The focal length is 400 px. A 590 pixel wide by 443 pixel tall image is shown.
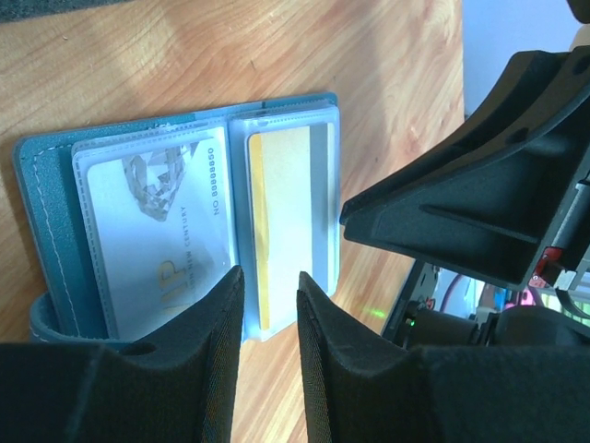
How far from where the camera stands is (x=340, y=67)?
8.74 inches

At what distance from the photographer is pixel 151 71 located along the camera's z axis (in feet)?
0.405

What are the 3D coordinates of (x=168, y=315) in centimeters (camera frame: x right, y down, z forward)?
(-4.3, 3.2, 13.2)

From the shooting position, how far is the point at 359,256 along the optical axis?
0.289 m

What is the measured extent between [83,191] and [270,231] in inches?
3.17

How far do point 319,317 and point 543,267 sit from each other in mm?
132

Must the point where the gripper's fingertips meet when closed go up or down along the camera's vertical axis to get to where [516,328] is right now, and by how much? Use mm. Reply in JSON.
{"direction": "down", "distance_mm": 65}

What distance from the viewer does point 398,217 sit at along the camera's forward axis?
0.185 m

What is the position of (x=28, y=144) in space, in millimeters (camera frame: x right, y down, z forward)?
(-65, -19, 92)

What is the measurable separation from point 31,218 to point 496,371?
104mm

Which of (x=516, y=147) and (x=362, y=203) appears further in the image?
(x=362, y=203)

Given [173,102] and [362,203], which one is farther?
[362,203]

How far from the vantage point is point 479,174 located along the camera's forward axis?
177 mm

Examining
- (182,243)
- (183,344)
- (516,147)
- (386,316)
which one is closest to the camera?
(183,344)

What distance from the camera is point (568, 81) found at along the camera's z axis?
0.530 feet

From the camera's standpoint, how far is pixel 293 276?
18.7cm

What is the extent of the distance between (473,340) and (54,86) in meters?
0.361

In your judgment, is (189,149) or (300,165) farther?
(300,165)

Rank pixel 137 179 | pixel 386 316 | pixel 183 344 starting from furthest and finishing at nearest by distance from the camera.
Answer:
1. pixel 386 316
2. pixel 137 179
3. pixel 183 344

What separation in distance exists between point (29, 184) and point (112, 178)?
20 mm

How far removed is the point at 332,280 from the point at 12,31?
16.8 cm

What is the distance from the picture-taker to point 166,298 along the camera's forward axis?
13.0 centimetres

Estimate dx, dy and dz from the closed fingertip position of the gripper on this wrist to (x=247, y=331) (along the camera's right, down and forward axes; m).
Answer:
(-0.011, 0.030, 0.029)

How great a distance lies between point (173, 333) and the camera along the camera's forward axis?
0.083m

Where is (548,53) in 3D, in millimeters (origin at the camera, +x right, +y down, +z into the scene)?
(116, -77, 189)

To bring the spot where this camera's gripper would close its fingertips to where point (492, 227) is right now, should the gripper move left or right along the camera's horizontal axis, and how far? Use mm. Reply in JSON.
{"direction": "right", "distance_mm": 96}

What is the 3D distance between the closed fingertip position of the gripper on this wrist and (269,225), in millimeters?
24
